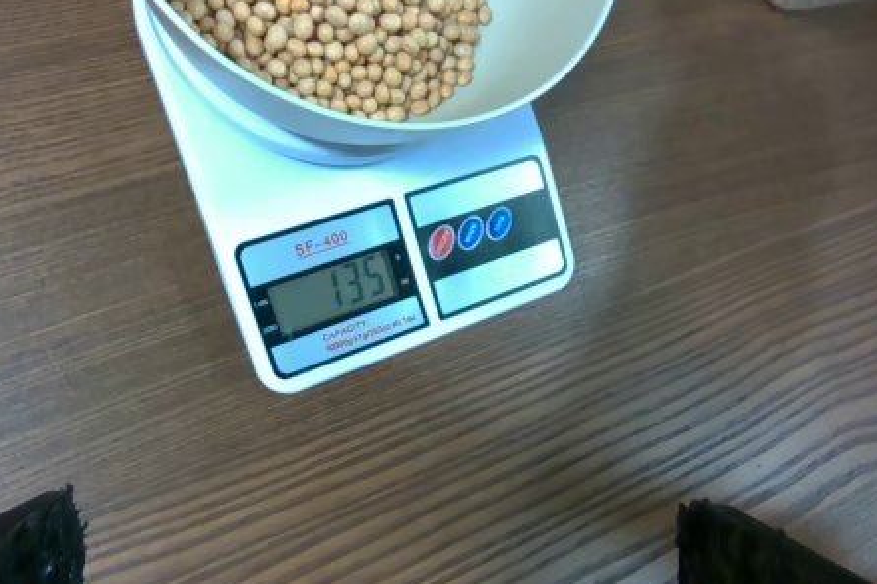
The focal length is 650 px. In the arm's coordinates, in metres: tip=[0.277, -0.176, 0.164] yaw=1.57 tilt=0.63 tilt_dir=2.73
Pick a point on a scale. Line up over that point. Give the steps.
Scale: pixel (391, 243)
Spot straight below the gripper: (274, 431)
Error right in the image ≈ 0.043 m
Error up in the image ≈ 0.077 m
Image right, in the arm's axes = (cos(yaw), sin(yaw)) = (cos(1.57), sin(1.57)) = (0.001, 1.000)
Image up, in the arm's axes = (-sin(yaw), cos(yaw)) = (-1.000, 0.001)
Move = error right × image right + error up × image up = 0.043 × (0.001, 1.000) + 0.077 × (-1.000, 0.001) = (-0.077, 0.043) m
Target = tip + move = (0.277, -0.176) + (-0.077, 0.043) = (0.200, -0.133) m
Distance to move = √((-0.077)² + 0.043²) = 0.088 m
Already lined up (within 0.02 m)? 0.088 ≥ 0.02, so no
